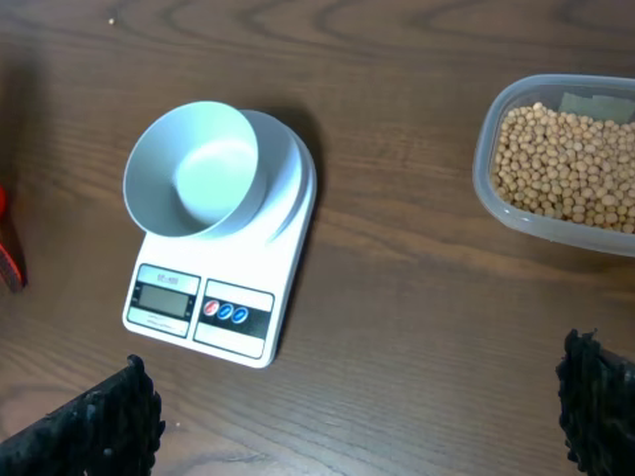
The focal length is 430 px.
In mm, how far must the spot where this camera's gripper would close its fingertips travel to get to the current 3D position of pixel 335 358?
267

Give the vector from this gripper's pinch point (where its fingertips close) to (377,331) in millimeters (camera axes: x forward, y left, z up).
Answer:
(254, -43, -42)

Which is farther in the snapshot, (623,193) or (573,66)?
(573,66)

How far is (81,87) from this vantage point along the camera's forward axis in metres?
0.538

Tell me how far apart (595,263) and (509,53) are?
0.206 meters

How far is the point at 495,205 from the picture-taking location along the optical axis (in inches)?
10.99

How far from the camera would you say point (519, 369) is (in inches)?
12.20

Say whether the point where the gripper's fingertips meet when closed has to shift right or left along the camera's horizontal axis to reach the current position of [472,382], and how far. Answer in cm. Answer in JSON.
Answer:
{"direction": "right", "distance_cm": 11.1}

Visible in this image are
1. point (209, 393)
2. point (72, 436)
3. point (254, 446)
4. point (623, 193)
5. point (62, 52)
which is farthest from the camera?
point (62, 52)

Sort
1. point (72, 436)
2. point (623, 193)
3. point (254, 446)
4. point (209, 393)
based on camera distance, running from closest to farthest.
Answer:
point (72, 436) < point (623, 193) < point (254, 446) < point (209, 393)

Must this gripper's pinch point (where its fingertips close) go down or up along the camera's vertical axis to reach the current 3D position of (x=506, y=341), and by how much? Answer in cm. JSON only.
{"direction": "down", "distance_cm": 4.5}

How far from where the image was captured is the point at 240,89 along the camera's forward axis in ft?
1.522

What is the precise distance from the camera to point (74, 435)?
7.5cm

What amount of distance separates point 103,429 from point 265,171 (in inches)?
11.47

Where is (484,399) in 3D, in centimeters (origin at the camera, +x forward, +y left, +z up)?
(31.1, -12.4, -12.1)

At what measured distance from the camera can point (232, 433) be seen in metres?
0.362

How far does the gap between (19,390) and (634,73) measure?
0.638 meters

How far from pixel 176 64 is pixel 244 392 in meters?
0.371

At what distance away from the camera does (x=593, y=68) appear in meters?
0.357

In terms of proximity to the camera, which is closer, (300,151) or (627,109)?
(627,109)

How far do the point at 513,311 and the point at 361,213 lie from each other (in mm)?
149

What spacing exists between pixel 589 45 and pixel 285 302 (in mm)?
351

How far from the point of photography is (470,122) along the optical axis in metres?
0.376

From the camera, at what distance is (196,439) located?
370mm

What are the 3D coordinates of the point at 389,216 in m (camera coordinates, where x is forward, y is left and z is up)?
(0.374, -0.063, 0.019)

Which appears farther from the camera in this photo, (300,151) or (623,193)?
(300,151)

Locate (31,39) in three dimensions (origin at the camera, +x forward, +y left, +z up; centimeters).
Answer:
(59.5, 38.4, 26.7)
